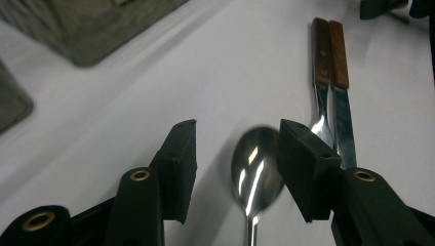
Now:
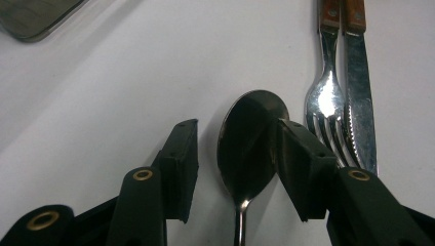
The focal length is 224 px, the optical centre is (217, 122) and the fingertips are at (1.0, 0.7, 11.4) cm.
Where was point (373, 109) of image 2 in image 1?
[355, 148]
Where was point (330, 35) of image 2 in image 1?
[323, 88]
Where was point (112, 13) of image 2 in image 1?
[151, 51]
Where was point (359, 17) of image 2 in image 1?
[344, 77]
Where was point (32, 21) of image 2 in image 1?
[89, 50]
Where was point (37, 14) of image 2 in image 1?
[93, 46]
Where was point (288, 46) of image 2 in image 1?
[290, 93]
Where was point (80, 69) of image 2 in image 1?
[123, 94]
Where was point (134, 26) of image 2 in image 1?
[169, 63]
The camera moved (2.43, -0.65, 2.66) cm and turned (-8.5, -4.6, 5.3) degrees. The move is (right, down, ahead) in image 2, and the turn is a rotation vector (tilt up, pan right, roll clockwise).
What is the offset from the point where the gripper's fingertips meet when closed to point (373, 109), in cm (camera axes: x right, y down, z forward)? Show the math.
In image 1: (355, 148)
Lens distortion: small
Corrected for the turn = (355, 148) rotated by (8.5, 4.6, -5.3) degrees = (381, 101)
Shift in x = 381 - 373 = 8 px, too small to triangulate
Depth by eye ~ 13.3 cm
Right of the camera = (x - centre x) * depth / focal length = (373 - 217) * 13.3 / 224 = 9.3 cm
Down from the camera = (y - centre y) * depth / focal length = (109 - 122) * 13.3 / 224 = -0.8 cm
Offset = (right, down, depth) - fingertips = (9.3, -0.8, 13.3) - (1.0, 0.7, 11.4) = (8.3, -1.5, 1.9) cm
Between the fingers? no
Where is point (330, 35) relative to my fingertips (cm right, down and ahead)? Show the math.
In image 1: (323, 88)
Lens distortion: small
Corrected for the turn = (323, 88) rotated by (8.5, 4.6, -5.3) degrees = (345, 39)
Shift in x = 345 - 330 = 15 px
Pixels from centre = 345 - 217 = 128 px
Depth = (focal length * move right - pixels from centre * move ahead) / shift = (224 * 2.43 - 128 * 2.66) / 15 = (544.32 - 340.48) / 15 = 203.84 / 15 = 13.6 cm
Right of the camera ~ 7.0 cm
Down from the camera ~ -5.4 cm
Offset = (right, down, depth) - fingertips = (7.0, -5.4, 13.6) - (1.0, 0.7, 11.4) = (6.0, -6.1, 2.2) cm
Between the fingers? no
